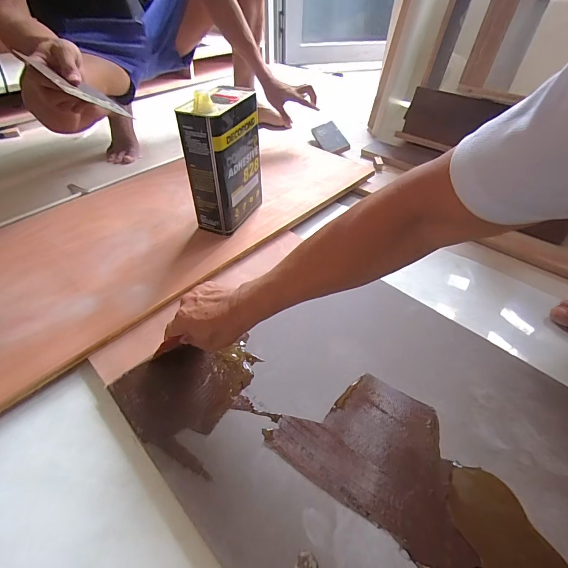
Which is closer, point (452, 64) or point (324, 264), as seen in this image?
point (324, 264)

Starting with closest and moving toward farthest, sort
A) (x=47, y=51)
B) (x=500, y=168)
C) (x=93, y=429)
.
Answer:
(x=500, y=168), (x=93, y=429), (x=47, y=51)

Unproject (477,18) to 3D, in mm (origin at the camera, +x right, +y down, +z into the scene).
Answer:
(548, -751, 968)

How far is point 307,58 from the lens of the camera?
193.3 centimetres

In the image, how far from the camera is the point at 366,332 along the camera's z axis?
1.931 feet

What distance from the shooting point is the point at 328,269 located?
15.19 inches

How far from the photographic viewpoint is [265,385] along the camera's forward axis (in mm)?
521

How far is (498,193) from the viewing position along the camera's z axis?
23.2cm

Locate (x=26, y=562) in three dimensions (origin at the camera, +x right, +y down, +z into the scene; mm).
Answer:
(-281, 304, 374)

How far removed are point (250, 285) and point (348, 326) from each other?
9.24 inches

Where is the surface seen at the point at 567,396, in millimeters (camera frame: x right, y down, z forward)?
(403, 160, 487)

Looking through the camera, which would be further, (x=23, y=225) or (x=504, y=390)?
(x=23, y=225)

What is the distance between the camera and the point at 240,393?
0.51 m

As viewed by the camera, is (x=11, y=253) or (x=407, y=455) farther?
(x=11, y=253)

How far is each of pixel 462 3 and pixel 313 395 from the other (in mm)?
1063

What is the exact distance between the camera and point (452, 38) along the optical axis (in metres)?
0.98

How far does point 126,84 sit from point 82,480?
3.403 feet

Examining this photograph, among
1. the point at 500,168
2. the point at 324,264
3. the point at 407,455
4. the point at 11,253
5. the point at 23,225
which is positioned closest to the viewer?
the point at 500,168

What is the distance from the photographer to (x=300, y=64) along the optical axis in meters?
1.97

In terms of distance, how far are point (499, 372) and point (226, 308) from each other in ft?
1.37

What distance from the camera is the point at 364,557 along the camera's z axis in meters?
0.36

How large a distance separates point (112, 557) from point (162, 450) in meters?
0.12

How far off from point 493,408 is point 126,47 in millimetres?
1224
